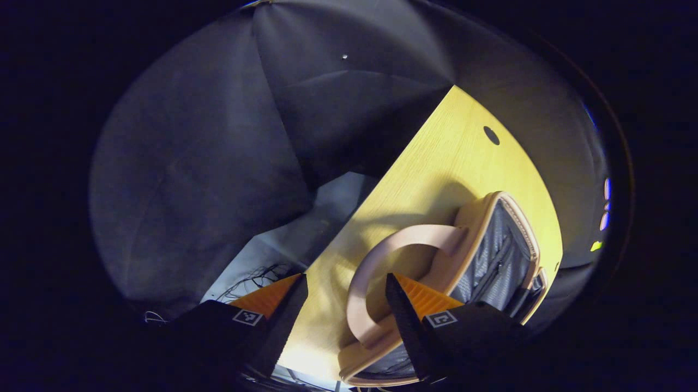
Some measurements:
### Give the depth of the spot at pixel (434, 153) relative to the camera.
a. 1.3 inches
b. 4.8 inches
c. 9.1 inches
d. 2.5 inches
c

### Ranking the spot at pixel (449, 95) and the spot at pixel (425, 314) by distance from the camera, which comes out farther?
a. the spot at pixel (449, 95)
b. the spot at pixel (425, 314)
a

### Estimate the distance between the camera and the spot at pixel (450, 187).
a. 8.7 inches
b. 5.6 inches
a

### How far from the camera would you say the spot at pixel (374, 208) is?
a. 32.5 inches
b. 3.7 inches
c. 7.6 inches
d. 15.7 inches
c

### Please tell me the depth of the spot at pixel (317, 81) as seen from the camera.
a. 12.5 inches
b. 2.1 inches
c. 6.9 inches
d. 3.8 inches
a

### Estimate how far from the lens the spot at pixel (396, 130) is.
a. 32.6 inches
b. 21.3 inches
b

